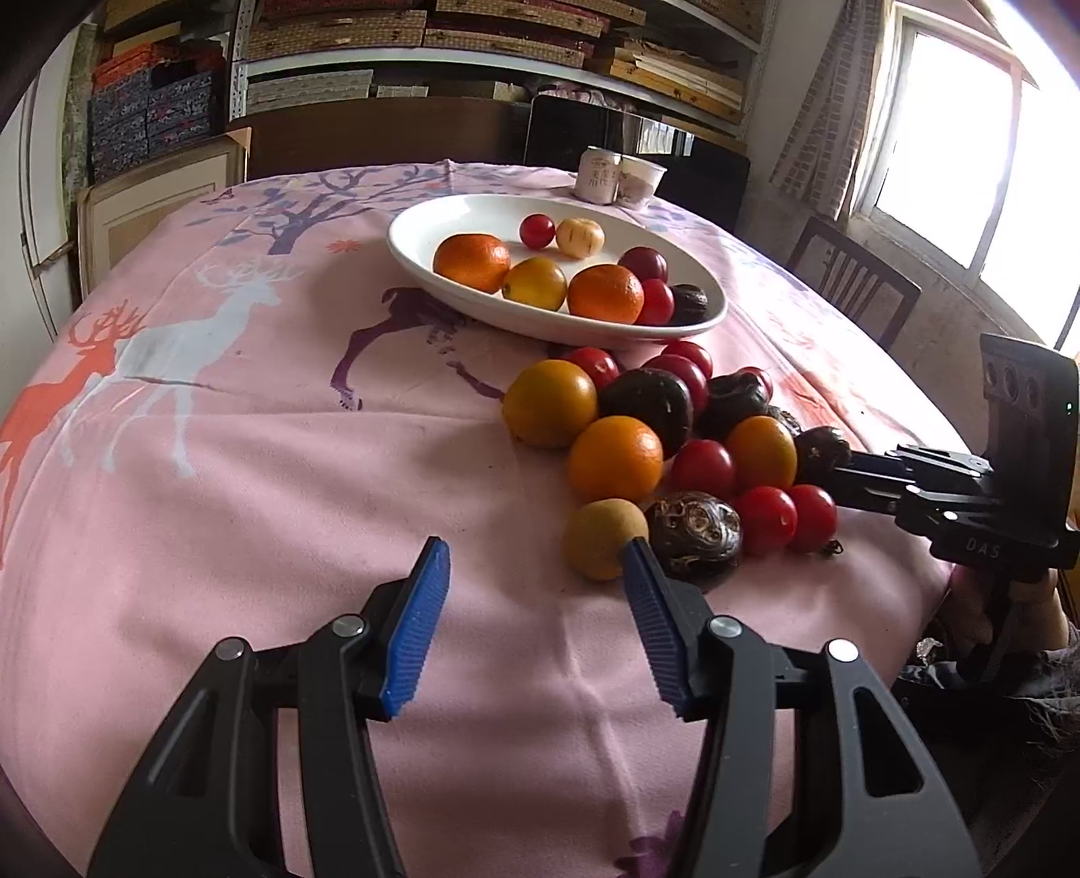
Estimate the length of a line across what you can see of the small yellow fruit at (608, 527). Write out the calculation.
Actual size: about 2.8 cm
Opposite edges: (577, 573), (626, 501)
Size in the image = sqrt((626 - 577)^2 + (573 - 501)^2) = 87 px
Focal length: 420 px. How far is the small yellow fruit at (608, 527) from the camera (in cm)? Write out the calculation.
Distance from the camera = focal length * actual size / size in the image = 420 * 2.8 / 87 = 13.5 cm
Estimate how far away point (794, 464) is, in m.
0.164
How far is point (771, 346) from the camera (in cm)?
31.0
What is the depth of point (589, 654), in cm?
11.5
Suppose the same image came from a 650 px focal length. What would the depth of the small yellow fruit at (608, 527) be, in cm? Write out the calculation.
Distance from the camera = focal length * actual size / size in the image = 650 * 2.8 / 87 = 20.9 cm
